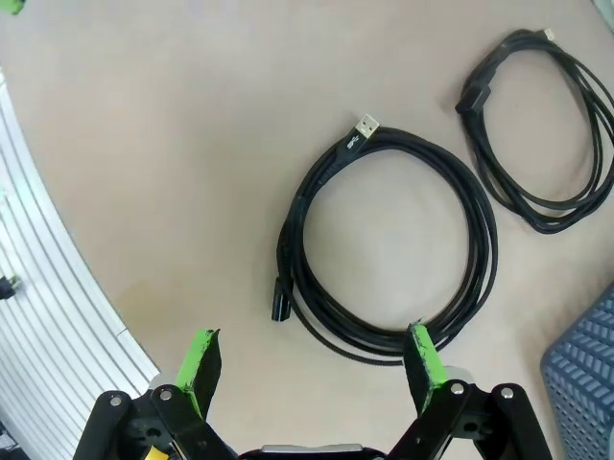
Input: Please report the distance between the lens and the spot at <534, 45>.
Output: Roughly 22.3 cm from the viewpoint.
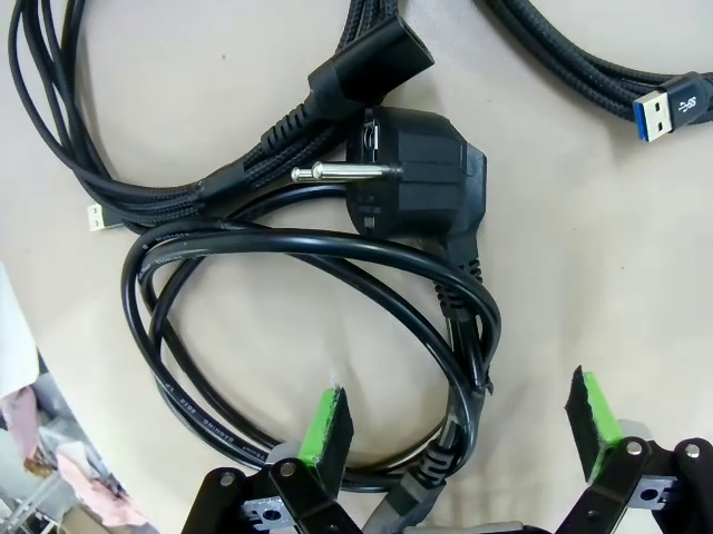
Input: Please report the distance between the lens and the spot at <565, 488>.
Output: Roughly 17.1 cm from the viewpoint.
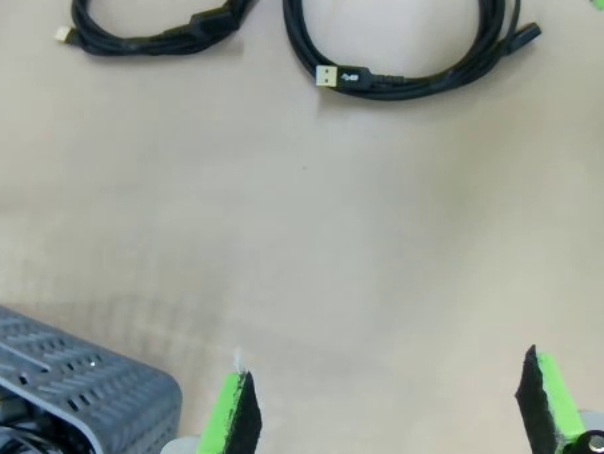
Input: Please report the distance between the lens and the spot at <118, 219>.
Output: Roughly 33.3 cm from the viewpoint.
